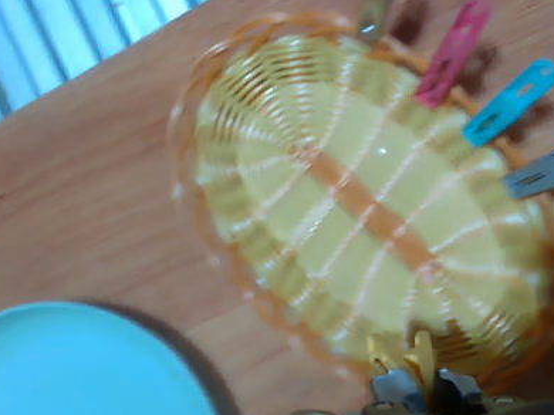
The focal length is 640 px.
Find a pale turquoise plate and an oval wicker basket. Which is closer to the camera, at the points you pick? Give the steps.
Pale turquoise plate: at (66, 414), depth ≈ 39.3 cm
Oval wicker basket: at (368, 229), depth ≈ 34.3 cm
Compare the depths: 34.3 < 39.3
Answer: oval wicker basket
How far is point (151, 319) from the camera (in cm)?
38.2
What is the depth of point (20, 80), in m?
0.393
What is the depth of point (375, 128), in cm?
33.8
